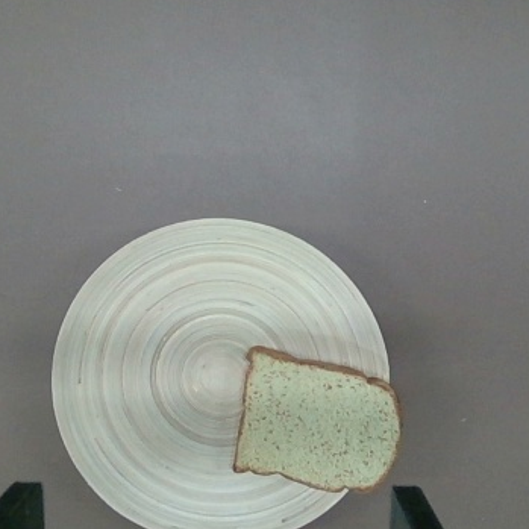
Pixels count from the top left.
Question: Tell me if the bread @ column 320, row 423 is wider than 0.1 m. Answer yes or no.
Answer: yes

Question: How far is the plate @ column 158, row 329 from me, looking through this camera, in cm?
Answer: 54.2

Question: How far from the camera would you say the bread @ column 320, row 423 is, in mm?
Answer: 519

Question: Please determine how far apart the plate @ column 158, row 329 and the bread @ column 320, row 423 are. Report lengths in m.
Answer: 0.169

